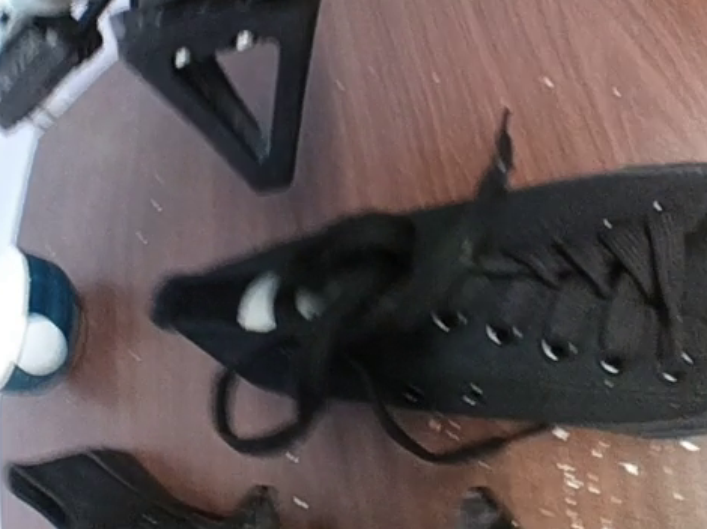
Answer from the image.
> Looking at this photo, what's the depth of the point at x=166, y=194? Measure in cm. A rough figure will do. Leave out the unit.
34
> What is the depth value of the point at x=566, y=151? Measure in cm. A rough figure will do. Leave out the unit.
19
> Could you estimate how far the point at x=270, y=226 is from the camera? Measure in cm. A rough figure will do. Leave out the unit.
27
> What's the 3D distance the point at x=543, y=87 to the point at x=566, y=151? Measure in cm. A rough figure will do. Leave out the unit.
3
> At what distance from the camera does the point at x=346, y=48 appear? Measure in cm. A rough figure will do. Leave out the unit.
28
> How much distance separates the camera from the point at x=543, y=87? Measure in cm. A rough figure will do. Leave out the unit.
20
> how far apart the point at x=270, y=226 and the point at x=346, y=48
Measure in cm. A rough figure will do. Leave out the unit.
12
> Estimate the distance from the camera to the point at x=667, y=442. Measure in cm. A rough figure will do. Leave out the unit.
14
